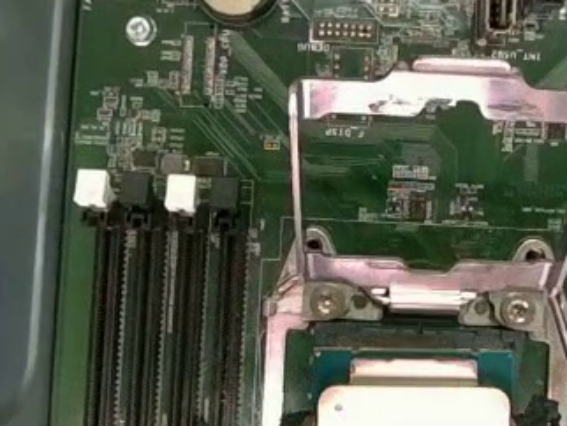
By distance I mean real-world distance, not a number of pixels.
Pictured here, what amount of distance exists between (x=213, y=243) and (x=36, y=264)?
0.138 feet

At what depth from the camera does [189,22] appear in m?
0.18

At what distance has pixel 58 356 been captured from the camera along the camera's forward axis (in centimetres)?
18.4

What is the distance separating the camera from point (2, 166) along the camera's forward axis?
6.17 inches

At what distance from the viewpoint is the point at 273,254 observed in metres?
0.18

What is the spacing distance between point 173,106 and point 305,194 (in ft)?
0.13

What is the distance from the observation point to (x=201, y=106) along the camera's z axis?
17.9 centimetres

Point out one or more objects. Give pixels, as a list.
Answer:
- load plate (448,95)

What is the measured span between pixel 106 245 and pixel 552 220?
111mm

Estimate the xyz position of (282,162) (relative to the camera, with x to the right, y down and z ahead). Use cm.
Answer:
(0.0, -1.3, 17.7)

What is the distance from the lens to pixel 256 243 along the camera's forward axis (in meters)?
0.18

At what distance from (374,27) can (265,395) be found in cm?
9.6

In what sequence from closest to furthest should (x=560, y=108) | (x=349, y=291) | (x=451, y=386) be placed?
(x=560, y=108) < (x=451, y=386) < (x=349, y=291)

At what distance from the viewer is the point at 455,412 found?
14.9 centimetres

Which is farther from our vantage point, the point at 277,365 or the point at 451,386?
the point at 277,365

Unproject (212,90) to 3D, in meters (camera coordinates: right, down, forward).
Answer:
(-0.018, -0.031, 0.178)

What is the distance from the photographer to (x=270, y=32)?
0.578ft

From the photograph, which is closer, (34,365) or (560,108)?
(560,108)
